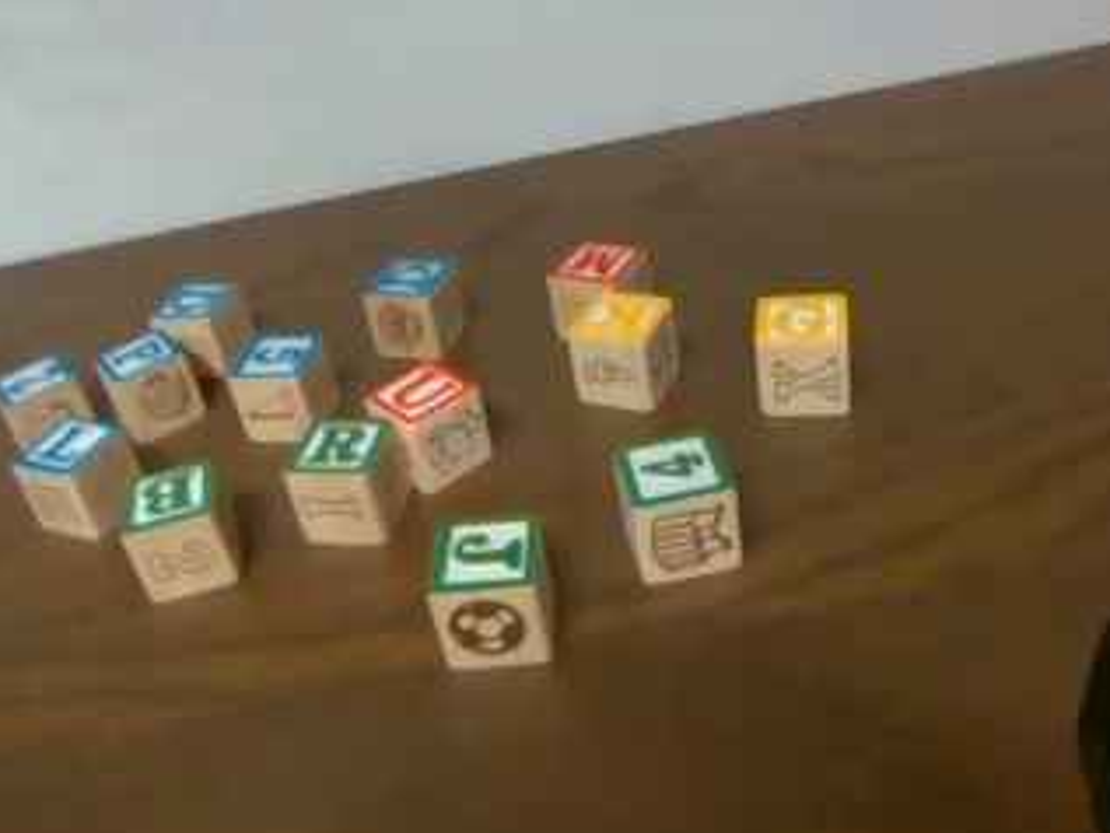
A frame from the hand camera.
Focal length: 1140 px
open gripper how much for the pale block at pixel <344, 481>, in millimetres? 41
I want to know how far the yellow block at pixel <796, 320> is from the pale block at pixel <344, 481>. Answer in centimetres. 16.0
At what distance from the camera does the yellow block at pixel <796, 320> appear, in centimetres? 38.5
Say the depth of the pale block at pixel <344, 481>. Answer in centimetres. 36.2
